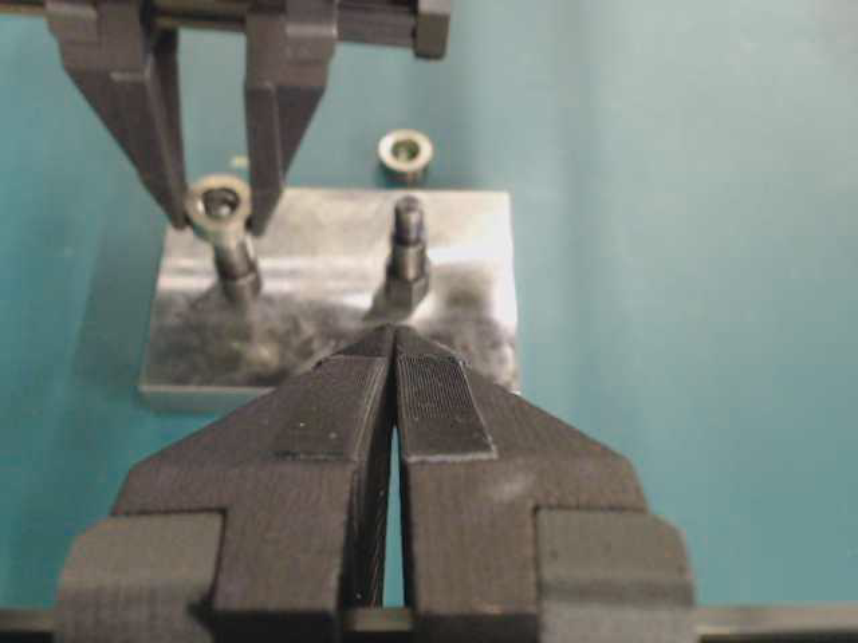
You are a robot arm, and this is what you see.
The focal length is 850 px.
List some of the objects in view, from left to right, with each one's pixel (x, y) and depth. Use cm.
- silver metal block: [322, 255]; 35.4 cm
- metal bolt: [406, 284]; 33.3 cm

